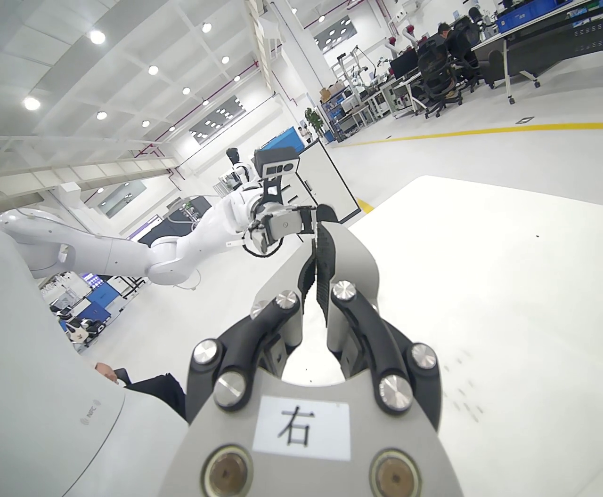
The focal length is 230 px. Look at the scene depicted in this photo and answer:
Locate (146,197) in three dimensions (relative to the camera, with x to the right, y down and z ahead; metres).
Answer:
(-3.941, -0.967, 5.623)

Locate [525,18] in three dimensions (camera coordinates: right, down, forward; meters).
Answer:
(2.087, -2.025, 1.809)

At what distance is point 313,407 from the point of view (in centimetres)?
5.5

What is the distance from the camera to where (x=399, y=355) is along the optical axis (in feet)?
0.217

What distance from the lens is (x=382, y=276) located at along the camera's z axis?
0.454 m

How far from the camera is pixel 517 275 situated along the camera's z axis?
291 millimetres

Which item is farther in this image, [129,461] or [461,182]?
[461,182]

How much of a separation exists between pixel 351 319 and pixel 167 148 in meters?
7.285

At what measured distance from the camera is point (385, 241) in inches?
21.29

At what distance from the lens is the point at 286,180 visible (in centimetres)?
215.0

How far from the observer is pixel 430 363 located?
68mm

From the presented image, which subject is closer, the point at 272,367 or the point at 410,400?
the point at 410,400

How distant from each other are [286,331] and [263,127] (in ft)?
21.982

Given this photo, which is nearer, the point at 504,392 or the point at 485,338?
the point at 504,392

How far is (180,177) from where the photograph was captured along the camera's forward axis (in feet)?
19.134

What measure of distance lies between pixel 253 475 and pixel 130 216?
6977mm

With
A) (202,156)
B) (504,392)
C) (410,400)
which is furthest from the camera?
(202,156)

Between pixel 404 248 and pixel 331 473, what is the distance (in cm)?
48.0

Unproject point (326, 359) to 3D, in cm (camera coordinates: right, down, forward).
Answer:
(4.3, 21.5, 38.6)

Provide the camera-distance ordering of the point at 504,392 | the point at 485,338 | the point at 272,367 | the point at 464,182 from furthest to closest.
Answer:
the point at 464,182 > the point at 485,338 > the point at 504,392 > the point at 272,367

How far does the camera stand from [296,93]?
590.1 cm

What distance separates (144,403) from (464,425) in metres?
0.504
